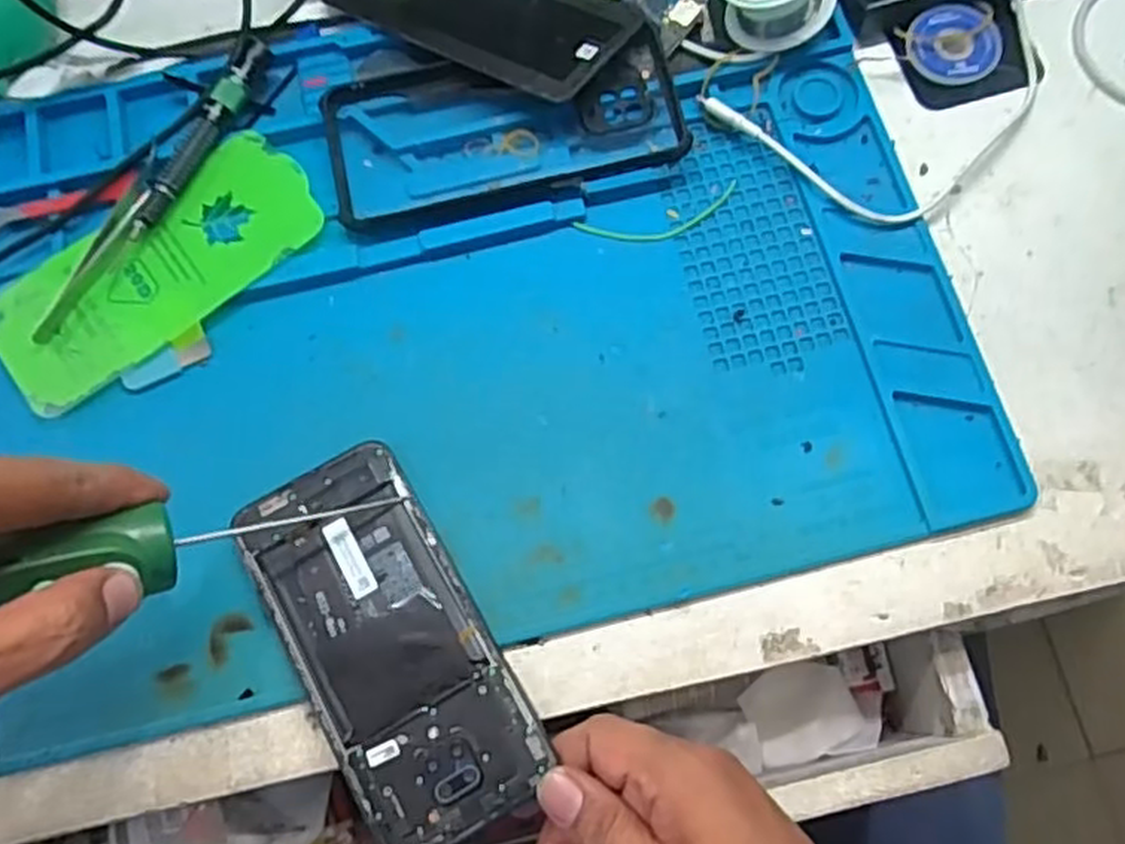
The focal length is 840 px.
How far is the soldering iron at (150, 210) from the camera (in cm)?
39.8
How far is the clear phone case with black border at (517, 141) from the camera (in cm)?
41.1
